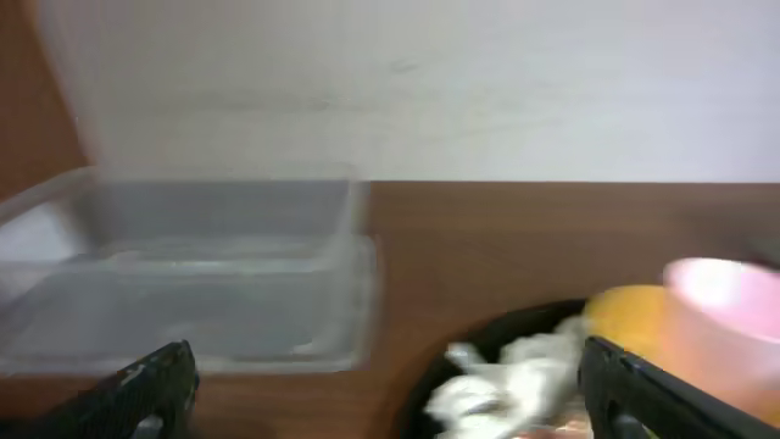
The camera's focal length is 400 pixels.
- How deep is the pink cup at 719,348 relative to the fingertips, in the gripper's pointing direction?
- 10.0 centimetres
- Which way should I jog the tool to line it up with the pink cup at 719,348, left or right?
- right
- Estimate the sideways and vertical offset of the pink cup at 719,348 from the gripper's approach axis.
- right by 18.9 centimetres / down by 9.3 centimetres
